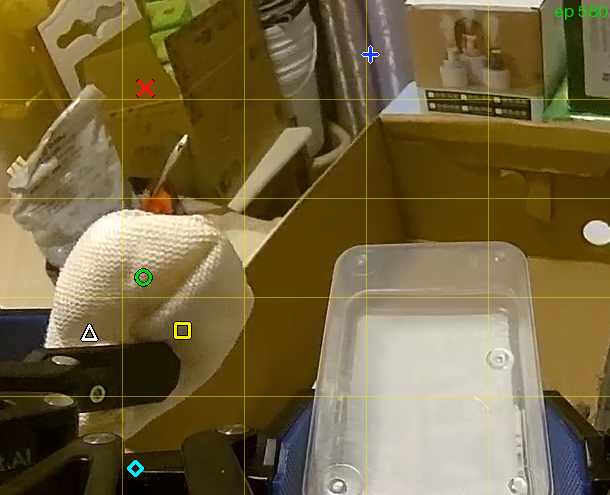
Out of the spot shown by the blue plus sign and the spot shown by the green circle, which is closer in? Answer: the spot shown by the green circle
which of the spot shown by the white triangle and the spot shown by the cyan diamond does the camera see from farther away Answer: the spot shown by the white triangle
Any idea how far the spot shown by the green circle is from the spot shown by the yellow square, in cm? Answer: 2.2 centimetres
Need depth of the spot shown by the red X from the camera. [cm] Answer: 120.2 centimetres
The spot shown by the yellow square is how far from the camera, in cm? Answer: 18.2 centimetres
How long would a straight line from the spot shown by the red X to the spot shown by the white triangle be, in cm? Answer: 111.5 centimetres
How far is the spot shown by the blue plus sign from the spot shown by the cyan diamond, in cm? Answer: 176.9 centimetres
